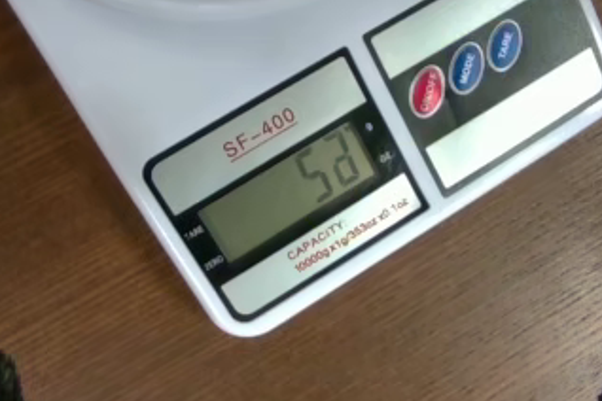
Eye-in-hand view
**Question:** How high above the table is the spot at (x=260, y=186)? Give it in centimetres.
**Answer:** Its height is 1.9 centimetres.

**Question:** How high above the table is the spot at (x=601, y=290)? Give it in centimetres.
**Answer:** Its height is 0.0 centimetres.

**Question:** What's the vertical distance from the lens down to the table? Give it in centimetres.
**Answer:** It's 19.6 centimetres up.

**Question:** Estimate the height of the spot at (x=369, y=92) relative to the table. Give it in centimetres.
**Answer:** Its height is 2.0 centimetres.

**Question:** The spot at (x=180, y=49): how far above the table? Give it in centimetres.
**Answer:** It's 2.4 centimetres up.

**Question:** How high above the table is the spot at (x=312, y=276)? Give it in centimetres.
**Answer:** Its height is 1.6 centimetres.

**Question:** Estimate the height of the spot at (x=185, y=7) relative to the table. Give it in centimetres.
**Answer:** It's 3.3 centimetres up.

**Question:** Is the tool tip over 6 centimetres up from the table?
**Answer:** Yes

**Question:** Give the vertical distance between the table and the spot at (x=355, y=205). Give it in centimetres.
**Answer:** Its height is 1.7 centimetres.

